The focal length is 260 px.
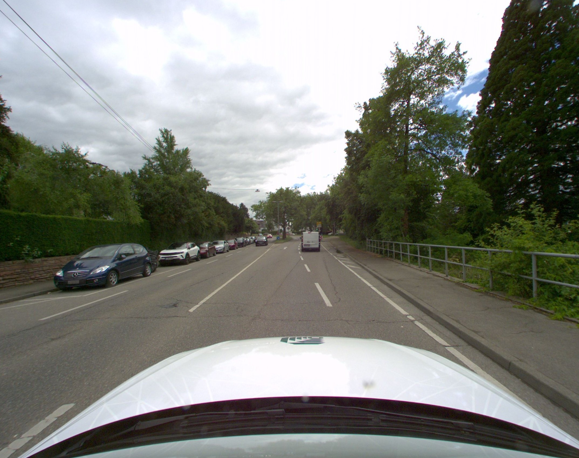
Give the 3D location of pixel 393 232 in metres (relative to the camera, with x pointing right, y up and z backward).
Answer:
(6.12, -0.22, -15.25)

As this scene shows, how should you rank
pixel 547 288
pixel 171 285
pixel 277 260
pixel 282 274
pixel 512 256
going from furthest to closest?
pixel 277 260, pixel 282 274, pixel 171 285, pixel 512 256, pixel 547 288

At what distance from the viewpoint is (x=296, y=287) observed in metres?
7.90

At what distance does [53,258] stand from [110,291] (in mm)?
5375

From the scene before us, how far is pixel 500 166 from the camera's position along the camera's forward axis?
22813 millimetres

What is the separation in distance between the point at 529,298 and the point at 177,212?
2328cm

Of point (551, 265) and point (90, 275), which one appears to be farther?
point (90, 275)

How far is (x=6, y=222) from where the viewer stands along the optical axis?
9813mm

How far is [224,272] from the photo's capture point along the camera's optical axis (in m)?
12.2

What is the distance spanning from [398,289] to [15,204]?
16709 mm

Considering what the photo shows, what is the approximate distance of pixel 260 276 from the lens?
10.3 metres

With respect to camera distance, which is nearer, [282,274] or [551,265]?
[551,265]

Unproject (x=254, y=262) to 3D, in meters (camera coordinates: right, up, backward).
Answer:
(-2.16, -2.05, -16.24)

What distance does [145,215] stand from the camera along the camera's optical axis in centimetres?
2018

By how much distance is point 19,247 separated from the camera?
1022 cm

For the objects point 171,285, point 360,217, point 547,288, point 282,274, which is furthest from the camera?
point 360,217

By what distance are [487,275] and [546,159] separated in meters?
23.0

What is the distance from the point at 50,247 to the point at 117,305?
25.9ft

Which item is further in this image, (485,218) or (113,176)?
(485,218)

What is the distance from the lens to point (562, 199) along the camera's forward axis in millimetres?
24632

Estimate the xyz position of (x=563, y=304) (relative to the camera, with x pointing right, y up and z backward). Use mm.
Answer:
(4724, -1290, -4313)

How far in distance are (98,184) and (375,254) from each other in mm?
18648

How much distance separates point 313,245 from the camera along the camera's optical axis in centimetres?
2463
